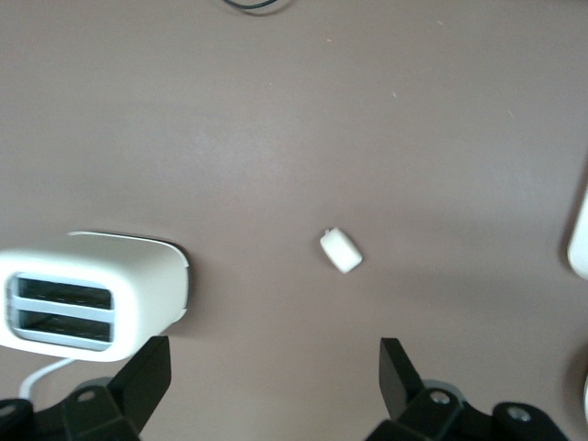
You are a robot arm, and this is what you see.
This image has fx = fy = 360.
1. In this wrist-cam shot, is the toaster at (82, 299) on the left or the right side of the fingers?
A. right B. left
B
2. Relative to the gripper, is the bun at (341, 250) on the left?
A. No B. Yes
A
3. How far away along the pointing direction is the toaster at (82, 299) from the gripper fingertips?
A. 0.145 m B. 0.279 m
B
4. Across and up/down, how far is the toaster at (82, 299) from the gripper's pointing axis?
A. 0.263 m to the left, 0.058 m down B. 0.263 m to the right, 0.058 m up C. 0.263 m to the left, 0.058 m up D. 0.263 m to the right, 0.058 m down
A
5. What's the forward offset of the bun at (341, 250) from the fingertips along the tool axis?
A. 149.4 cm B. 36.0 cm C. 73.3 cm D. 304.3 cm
B
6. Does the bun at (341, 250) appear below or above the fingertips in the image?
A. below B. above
B
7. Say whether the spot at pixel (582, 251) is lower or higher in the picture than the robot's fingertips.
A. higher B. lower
A
